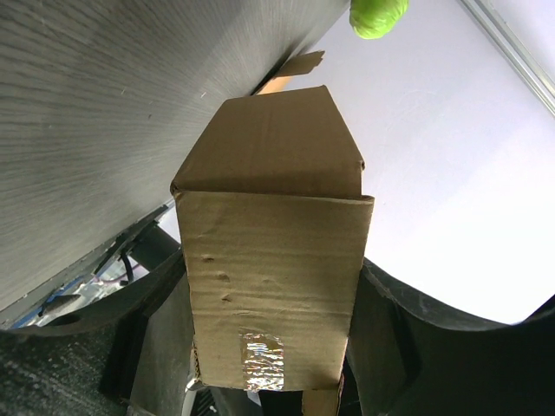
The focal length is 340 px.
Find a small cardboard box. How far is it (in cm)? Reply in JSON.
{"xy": [274, 214], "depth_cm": 9.8}
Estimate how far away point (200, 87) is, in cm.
21.7
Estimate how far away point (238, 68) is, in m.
0.27
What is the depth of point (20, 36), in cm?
6.9
